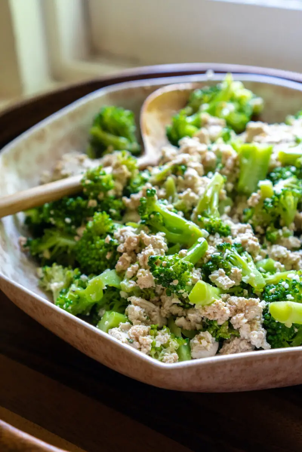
**Estimate, in the real 3D scene, the distance from the green vegetable near column 168, row 221 to the spoon bowl near column 162, row 115.
Options: 5.8 inches | 3.8 inches | 8.9 inches**
5.8 inches

**What's the length of the vector from the crumbled tofu near column 236, row 346 to the glossy broccoli near column 217, row 106?
Options: 12.8 inches | 8.4 inches**
8.4 inches

**Does the camera see the broccoli stem near column 252, row 165 at a greater distance than the glossy broccoli near column 217, row 106?
Options: No | Yes**
No

**the depth at the crumbled tofu near column 236, row 346?
Options: 28.2 inches | 14.9 inches | 7.8 inches | 4.1 inches**
14.9 inches

**Distance of the green vegetable near column 168, row 221 from the lens?
Options: 16.4 inches | 8.8 inches | 4.7 inches**
16.4 inches

**Say which is more distant from the camera: the spoon bowl near column 162, row 115 or the spot at column 164, row 33.
Options: the spot at column 164, row 33 | the spoon bowl near column 162, row 115**
the spot at column 164, row 33

**Find which of the spot at column 152, row 47 and the spot at column 141, row 330 lies farther from the camera.
Options: the spot at column 152, row 47 | the spot at column 141, row 330**
the spot at column 152, row 47

**Is the separation between the spot at column 251, row 31 and the camera under 12 inches?
Options: Yes | No**
No

